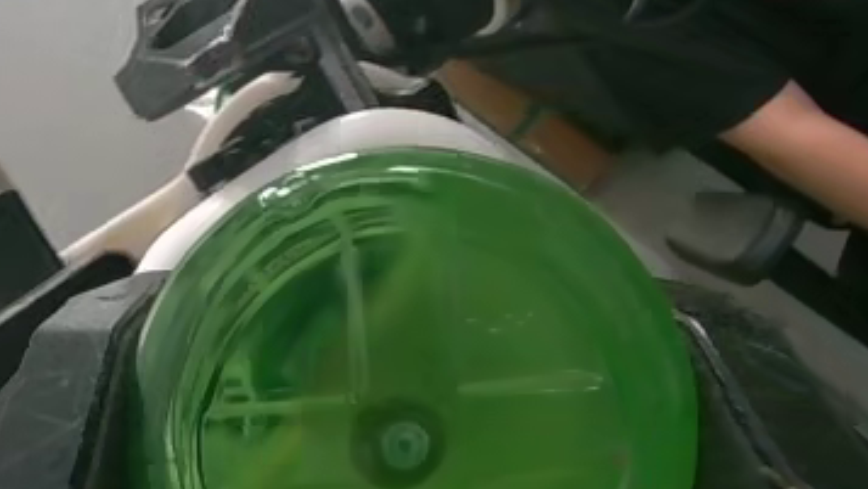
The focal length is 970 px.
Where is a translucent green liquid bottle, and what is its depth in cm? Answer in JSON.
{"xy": [416, 456], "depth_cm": 7.7}
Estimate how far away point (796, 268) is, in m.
0.937
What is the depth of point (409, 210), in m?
0.076
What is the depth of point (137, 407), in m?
0.076
